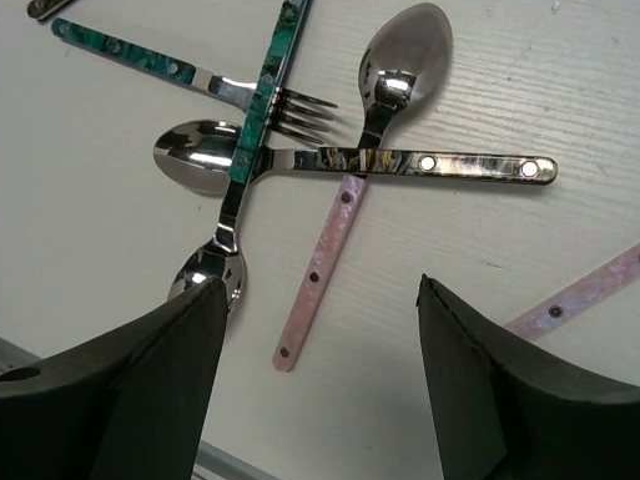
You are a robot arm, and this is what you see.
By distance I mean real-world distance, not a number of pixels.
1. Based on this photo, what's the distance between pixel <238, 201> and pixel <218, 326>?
14.2 centimeters
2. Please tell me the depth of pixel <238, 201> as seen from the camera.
27.6 centimeters
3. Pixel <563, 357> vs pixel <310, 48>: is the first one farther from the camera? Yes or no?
no
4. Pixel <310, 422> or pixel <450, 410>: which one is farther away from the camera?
pixel <310, 422>
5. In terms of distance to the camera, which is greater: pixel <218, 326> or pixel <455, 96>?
pixel <455, 96>
